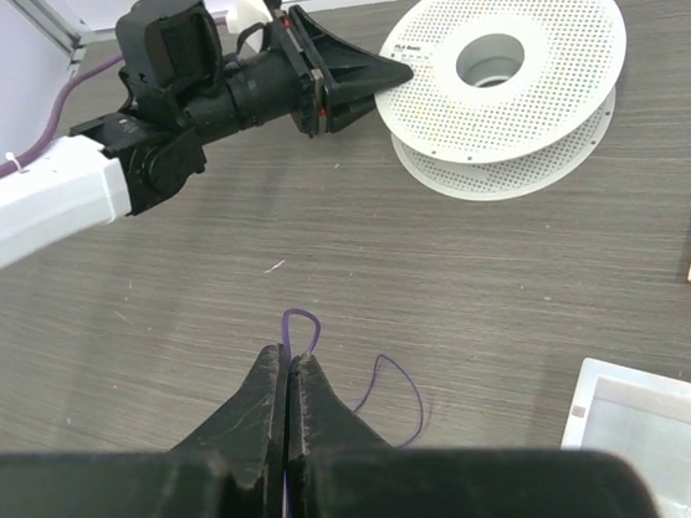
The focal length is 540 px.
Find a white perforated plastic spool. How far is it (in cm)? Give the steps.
Position in the image: (549, 57)
Opposite edges: (411, 79), (615, 79)
Apparent size = 615 − 411 = 204 px
True size ≈ 15.9 cm
Distance from the camera = focal length × true size ÷ apparent size = 540 × 15.9 ÷ 204 = 42.1 cm
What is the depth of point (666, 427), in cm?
37.4
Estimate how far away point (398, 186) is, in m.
0.524
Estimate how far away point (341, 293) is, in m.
0.512
